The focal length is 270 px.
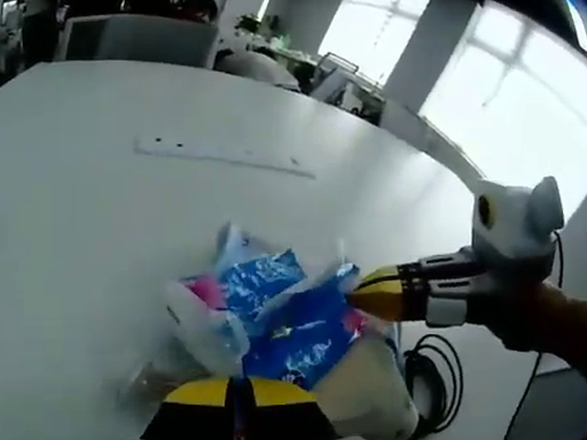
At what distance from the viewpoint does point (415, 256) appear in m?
0.38

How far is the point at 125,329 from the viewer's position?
0.521 feet

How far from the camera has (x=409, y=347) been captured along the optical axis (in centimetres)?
25.0

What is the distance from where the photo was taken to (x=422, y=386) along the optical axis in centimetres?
22.1

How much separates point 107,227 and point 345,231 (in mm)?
278

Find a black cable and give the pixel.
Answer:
[436,382]

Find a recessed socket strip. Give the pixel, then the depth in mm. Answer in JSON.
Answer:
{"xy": [221, 158], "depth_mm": 359}

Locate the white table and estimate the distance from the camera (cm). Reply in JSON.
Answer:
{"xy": [25, 221], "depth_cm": 17.1}

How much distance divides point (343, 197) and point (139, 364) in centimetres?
34.5

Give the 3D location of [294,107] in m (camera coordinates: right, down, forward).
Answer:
(0.010, -0.286, 0.641)

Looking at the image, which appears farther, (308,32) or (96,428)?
(308,32)

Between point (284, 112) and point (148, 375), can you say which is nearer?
point (148, 375)

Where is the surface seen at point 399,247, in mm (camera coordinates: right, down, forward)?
(157, 37, 372)

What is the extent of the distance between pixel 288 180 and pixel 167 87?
38.1 centimetres

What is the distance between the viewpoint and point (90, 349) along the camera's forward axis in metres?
0.13

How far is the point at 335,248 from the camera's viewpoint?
0.31 m

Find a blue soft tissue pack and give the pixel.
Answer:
[284,315]

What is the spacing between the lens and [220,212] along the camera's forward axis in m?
0.28

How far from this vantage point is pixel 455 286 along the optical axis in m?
0.18

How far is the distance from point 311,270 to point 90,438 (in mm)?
249

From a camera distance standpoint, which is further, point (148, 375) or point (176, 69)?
point (176, 69)
